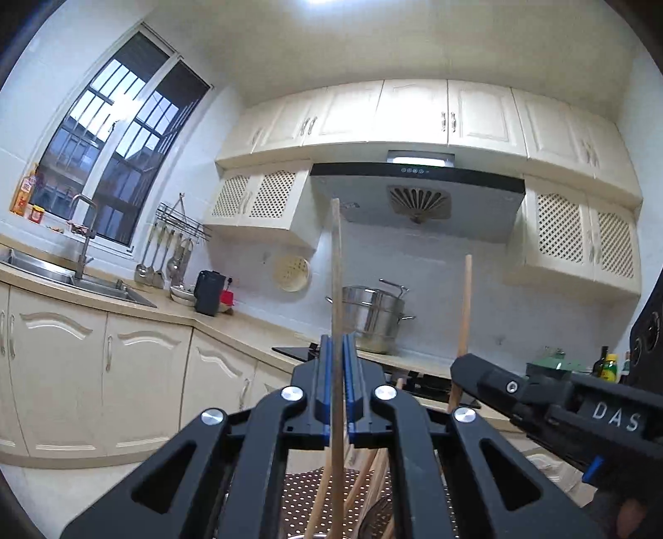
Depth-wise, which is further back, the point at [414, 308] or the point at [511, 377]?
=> The point at [414, 308].
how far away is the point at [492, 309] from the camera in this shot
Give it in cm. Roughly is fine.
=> It's 108 centimetres away.
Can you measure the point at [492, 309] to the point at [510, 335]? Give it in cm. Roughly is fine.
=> Somewhere around 16 centimetres.
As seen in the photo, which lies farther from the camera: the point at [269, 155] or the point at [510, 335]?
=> The point at [269, 155] is further.
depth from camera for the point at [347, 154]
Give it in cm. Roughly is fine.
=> Roughly 123 centimetres from the viewpoint.
